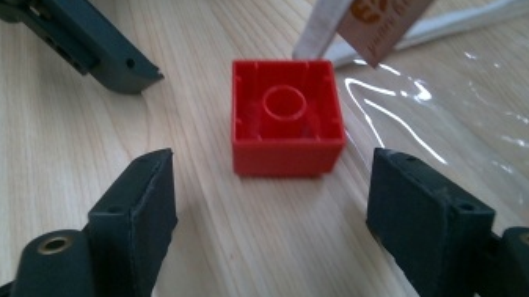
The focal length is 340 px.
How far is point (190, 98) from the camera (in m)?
0.13
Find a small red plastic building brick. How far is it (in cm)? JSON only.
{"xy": [288, 131], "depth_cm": 10.1}
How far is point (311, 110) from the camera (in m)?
0.11
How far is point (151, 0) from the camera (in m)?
0.16
